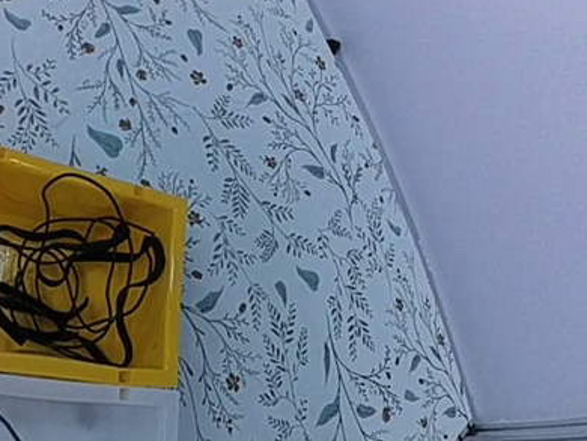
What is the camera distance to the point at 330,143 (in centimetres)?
57.0

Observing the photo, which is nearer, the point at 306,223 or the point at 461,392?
the point at 306,223

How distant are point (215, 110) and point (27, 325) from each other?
10.37 inches

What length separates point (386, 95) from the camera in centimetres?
64.1

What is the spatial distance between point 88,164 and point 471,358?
0.54 metres

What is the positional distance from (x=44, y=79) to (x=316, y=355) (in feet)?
1.11

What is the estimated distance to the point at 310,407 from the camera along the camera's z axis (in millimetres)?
446

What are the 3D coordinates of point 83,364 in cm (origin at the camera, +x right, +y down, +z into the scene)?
(-11.0, 7.6, 24.7)

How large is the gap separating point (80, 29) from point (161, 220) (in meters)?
0.21

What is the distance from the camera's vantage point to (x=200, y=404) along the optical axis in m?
0.37

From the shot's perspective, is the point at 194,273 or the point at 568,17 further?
the point at 568,17

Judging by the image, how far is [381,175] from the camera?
0.62 m

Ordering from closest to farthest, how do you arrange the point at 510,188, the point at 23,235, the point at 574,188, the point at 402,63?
the point at 23,235 → the point at 574,188 → the point at 510,188 → the point at 402,63

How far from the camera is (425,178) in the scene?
63.7 centimetres

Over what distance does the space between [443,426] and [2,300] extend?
1.689 feet

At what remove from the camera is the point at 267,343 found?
43.3cm

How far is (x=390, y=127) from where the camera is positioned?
25.51 inches

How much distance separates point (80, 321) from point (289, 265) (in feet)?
0.74

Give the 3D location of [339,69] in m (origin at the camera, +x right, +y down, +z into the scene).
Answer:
(0.060, -0.190, 0.630)

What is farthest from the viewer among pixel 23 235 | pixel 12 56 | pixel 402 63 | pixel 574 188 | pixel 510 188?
pixel 402 63

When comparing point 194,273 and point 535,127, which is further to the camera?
point 535,127

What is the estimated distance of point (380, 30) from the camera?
61.9cm

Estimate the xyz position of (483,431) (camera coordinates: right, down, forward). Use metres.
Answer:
(0.276, 0.287, 0.649)
